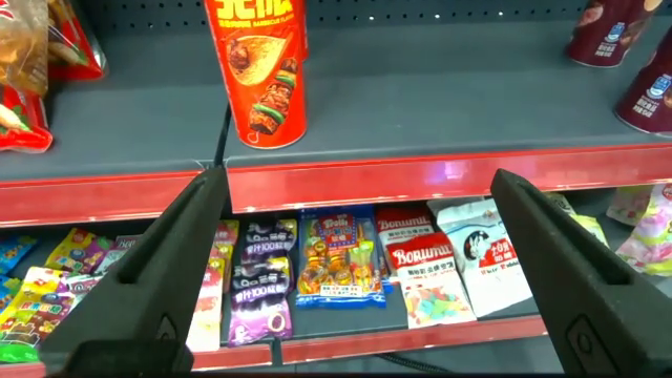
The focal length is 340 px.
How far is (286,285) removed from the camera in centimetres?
65.3

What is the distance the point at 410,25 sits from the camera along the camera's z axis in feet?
1.685

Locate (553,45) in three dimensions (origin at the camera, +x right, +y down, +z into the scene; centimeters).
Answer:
(30.0, -20.1, 46.3)

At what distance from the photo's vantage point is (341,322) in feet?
2.014

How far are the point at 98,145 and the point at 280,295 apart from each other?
41.1 centimetres

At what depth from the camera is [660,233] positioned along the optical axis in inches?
24.95

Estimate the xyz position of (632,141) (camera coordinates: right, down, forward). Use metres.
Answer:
(0.281, -0.050, 0.320)

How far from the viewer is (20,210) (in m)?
0.305

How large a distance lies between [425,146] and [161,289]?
272 millimetres

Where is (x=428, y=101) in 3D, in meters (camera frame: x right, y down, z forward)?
(0.102, -0.099, 0.367)

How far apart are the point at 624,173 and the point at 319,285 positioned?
0.471 meters

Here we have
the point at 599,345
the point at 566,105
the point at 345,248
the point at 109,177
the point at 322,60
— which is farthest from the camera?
the point at 345,248

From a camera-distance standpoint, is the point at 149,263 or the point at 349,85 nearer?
the point at 149,263

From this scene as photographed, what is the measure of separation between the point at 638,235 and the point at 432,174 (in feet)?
2.023

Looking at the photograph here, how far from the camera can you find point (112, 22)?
0.485 meters

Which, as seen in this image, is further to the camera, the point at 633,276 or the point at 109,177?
the point at 109,177

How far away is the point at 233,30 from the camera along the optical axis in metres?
0.241

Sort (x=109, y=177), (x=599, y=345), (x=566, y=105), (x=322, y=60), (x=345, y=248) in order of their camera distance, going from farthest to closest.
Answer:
(x=345, y=248)
(x=322, y=60)
(x=566, y=105)
(x=109, y=177)
(x=599, y=345)

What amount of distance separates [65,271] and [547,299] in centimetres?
82.4

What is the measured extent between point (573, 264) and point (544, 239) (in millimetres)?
13

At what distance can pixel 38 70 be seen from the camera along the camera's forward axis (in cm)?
35.4

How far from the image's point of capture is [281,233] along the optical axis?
71.8cm
